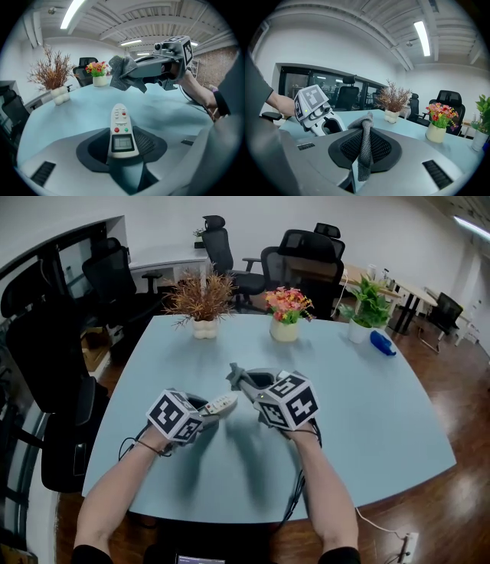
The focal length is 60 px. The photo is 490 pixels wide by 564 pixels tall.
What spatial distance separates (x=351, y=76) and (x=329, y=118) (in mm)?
1089

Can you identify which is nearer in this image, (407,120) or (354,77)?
(407,120)

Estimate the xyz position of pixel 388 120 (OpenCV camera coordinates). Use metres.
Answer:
(0.158, 0.155, 0.384)

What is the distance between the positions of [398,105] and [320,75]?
1.929 m

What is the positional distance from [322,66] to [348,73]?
0.733 m

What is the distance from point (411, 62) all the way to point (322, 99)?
330.4cm

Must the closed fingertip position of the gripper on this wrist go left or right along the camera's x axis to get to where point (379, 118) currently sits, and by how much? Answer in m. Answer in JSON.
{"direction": "right", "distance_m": 0.109}

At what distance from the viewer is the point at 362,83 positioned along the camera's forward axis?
225.0 cm

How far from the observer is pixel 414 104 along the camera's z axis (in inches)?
58.00

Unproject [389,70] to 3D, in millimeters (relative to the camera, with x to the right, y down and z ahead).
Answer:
(1093, -1353, 2488)

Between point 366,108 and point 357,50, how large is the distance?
2.130 meters

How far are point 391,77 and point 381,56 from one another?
1.120 meters

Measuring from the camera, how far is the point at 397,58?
6.430ft

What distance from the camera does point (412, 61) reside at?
2.219 meters

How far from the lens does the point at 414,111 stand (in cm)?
137.5

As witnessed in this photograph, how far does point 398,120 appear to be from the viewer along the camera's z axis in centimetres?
44.0

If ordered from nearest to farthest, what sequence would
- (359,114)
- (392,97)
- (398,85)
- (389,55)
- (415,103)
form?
(392,97) < (359,114) < (415,103) < (389,55) < (398,85)

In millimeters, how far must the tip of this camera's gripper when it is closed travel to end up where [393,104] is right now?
318

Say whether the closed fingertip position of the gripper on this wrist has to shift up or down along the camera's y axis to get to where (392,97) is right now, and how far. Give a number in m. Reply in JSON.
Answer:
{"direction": "up", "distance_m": 0.063}

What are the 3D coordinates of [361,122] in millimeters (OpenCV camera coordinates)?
(-9, 43, 103)

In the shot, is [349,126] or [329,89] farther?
[329,89]

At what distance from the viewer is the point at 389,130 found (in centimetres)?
28.8

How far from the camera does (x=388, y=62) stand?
92.47 inches

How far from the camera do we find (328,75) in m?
1.454

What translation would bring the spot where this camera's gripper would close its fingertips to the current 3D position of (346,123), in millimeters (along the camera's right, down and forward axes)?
(-114, 94, 215)

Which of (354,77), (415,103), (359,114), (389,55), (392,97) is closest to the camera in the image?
(392,97)

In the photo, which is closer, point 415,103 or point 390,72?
point 415,103
